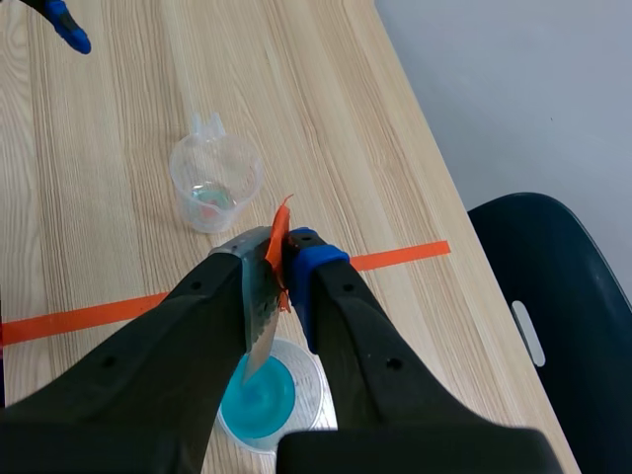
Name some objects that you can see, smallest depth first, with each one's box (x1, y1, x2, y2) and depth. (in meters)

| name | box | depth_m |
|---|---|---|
| clear plastic cup | [217, 338, 325, 454] | 0.396 |
| clear plastic cup | [169, 114, 263, 233] | 0.489 |
| dark green plastic chair | [469, 194, 632, 473] | 0.606 |

